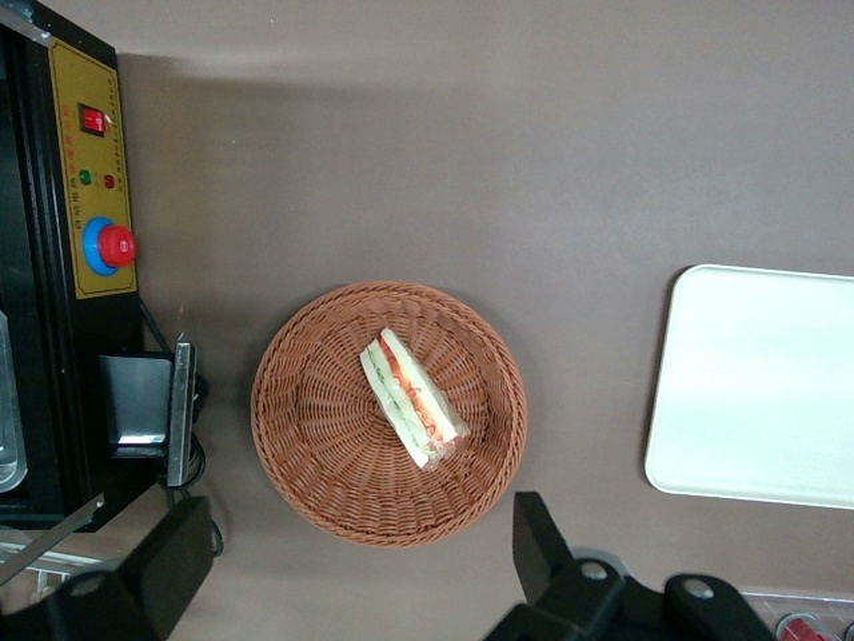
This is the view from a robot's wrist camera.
- How far would my fingertips travel in a straight line to get to the sandwich located at column 412, row 398? (Unit: cm)
- approx 33.7 cm
